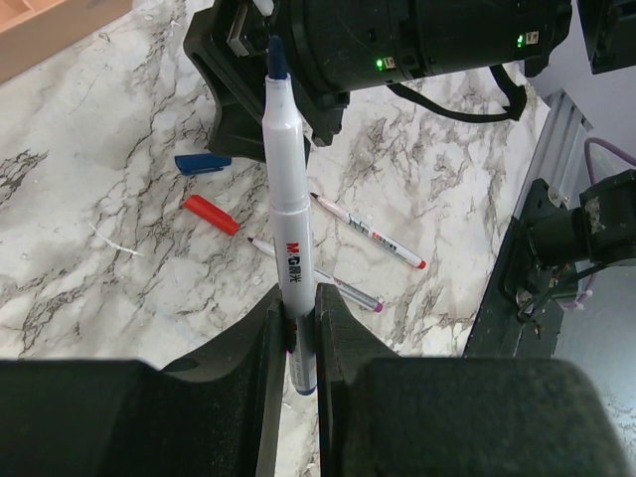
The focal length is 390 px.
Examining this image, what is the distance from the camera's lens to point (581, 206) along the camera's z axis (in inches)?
16.95

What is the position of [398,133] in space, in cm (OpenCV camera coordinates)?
(8.3, -11.8, 41.9)

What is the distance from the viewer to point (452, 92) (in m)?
0.487

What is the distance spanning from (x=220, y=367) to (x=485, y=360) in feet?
0.170

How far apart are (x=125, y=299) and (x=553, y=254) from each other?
0.452m

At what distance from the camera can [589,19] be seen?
0.146 meters

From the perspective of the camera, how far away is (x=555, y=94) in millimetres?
627

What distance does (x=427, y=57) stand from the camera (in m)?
0.169

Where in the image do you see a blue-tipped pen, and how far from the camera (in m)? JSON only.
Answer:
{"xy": [284, 200], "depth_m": 0.096}

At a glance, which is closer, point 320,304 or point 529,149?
point 320,304

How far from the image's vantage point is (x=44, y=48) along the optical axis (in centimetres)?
25.1

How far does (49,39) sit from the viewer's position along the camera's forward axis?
0.817 ft

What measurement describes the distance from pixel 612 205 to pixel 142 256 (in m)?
0.433

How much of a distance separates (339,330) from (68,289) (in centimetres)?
21.3

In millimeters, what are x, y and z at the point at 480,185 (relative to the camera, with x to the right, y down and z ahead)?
(193, -71, 472)

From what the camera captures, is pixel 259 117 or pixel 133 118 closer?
pixel 259 117

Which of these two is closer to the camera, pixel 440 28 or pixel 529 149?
pixel 440 28

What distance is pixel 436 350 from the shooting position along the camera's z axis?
1.230ft
